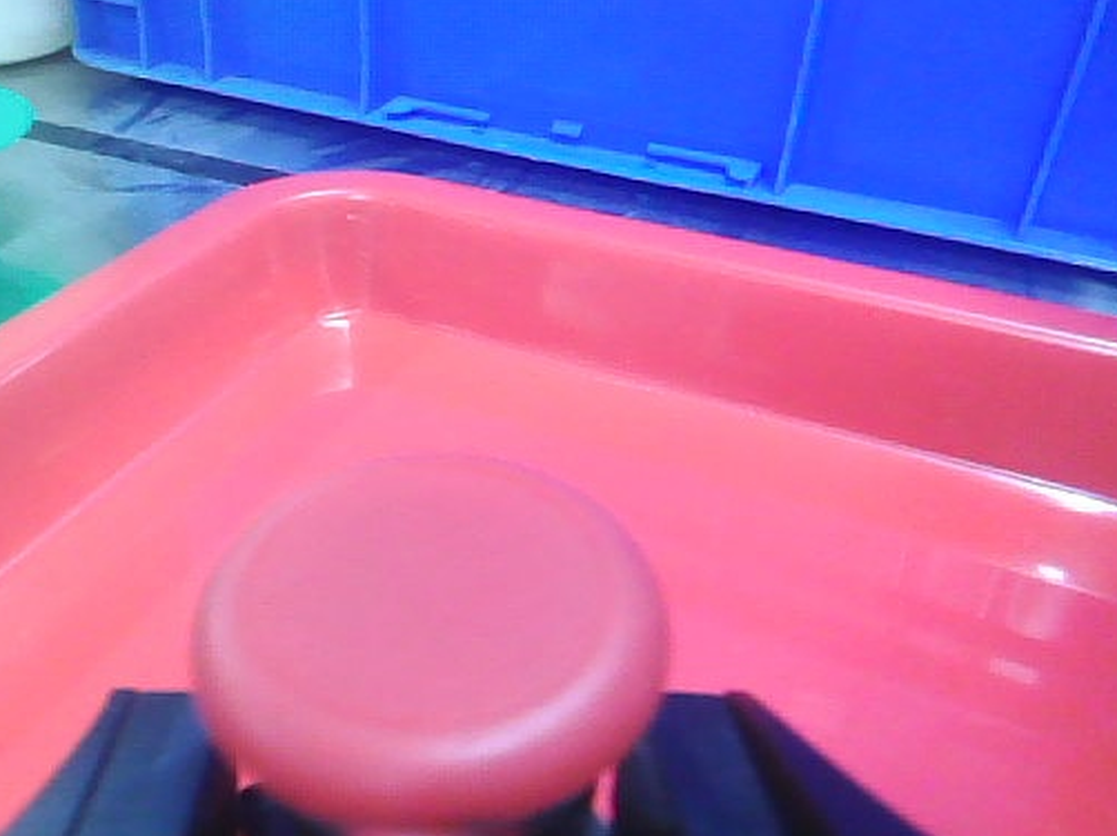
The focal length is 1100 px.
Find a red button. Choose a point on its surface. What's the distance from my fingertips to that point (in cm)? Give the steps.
Where the fingertips would meet: at (431, 756), depth ≈ 12.0 cm
Red button: at (432, 648), depth ≈ 8.6 cm
Ahead = object depth - fingertip depth = 8.6 - 12.0 = -3.4 cm
Right of the fingertips ≈ 0.0 cm
Down from the fingertips ≈ -1.7 cm
Straight-line distance = √(ahead² + right² + down²) = √((-3.4)² + 0.0² + (-1.7)²) = 3.8 cm
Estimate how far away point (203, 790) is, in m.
0.097
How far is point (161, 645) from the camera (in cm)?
18.8
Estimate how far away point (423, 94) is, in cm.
35.9
